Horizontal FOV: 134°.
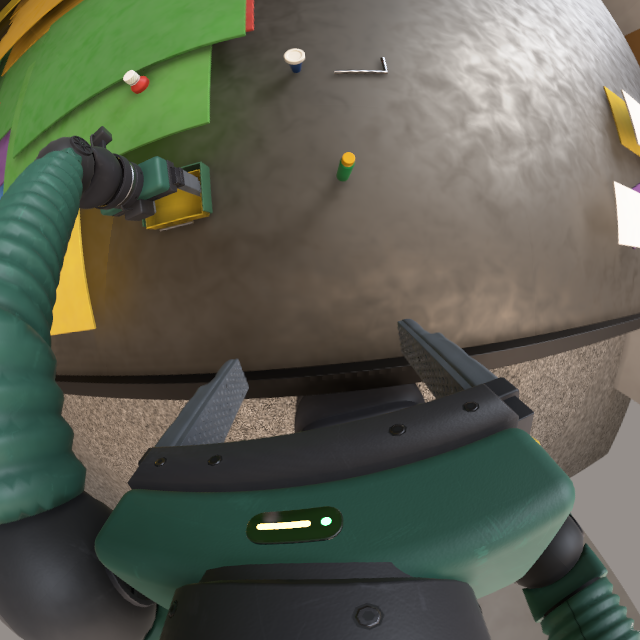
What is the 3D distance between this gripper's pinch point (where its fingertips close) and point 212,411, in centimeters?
8.1

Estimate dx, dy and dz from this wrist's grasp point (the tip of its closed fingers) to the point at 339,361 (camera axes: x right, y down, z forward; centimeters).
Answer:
(3.7, 5.3, 32.8)

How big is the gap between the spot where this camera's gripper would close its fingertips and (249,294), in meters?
0.33

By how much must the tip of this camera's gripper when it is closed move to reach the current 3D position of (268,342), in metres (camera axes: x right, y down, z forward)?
(-0.095, 0.017, 0.317)

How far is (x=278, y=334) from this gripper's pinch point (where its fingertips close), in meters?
0.32

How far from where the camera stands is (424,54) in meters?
0.35

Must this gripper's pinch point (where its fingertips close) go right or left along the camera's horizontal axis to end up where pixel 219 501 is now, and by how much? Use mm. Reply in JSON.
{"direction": "left", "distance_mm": 23}

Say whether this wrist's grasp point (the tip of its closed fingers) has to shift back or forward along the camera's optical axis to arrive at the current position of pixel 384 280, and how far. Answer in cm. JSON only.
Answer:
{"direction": "forward", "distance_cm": 28.9}

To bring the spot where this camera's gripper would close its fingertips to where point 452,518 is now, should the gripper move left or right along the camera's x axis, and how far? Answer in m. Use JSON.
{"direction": "right", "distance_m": 0.023}

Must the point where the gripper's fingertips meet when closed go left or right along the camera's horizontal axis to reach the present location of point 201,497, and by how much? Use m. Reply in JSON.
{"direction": "left", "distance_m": 0.028}

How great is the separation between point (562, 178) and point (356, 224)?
1.779ft

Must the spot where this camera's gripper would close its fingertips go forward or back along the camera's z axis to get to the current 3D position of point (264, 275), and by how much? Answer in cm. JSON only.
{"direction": "forward", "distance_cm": 28.6}

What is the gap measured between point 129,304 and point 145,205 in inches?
10.94

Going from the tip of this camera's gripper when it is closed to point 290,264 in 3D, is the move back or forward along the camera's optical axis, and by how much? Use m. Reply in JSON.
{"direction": "forward", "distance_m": 0.281}

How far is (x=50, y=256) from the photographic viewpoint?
9.7cm

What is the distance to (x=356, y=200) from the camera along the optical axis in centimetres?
43.7

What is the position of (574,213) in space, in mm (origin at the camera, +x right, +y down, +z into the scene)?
(620, -259, 426)

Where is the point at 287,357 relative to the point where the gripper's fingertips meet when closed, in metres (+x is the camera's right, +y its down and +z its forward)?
(-0.061, 0.045, 0.325)

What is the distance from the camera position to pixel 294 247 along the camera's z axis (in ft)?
1.50

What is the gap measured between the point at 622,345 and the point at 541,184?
2594 millimetres
